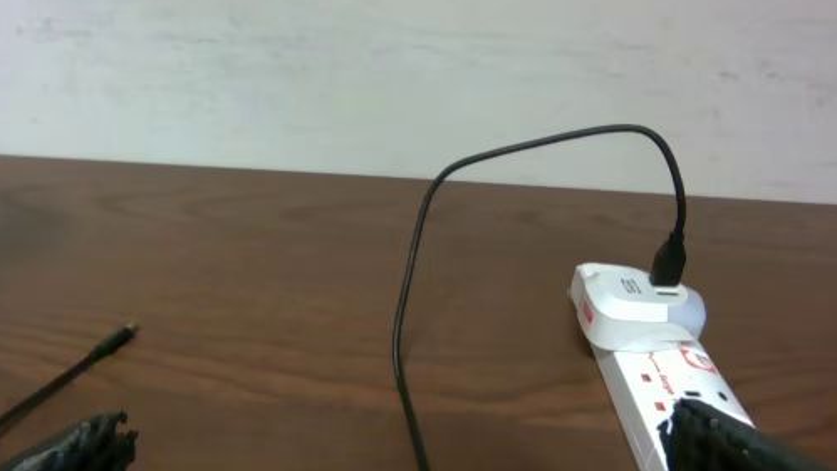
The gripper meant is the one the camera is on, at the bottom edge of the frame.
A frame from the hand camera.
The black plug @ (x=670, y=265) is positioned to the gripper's right.
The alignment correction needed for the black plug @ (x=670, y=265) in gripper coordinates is 0.18m right and 0.07m down.
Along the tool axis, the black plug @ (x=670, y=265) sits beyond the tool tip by 0.24m.
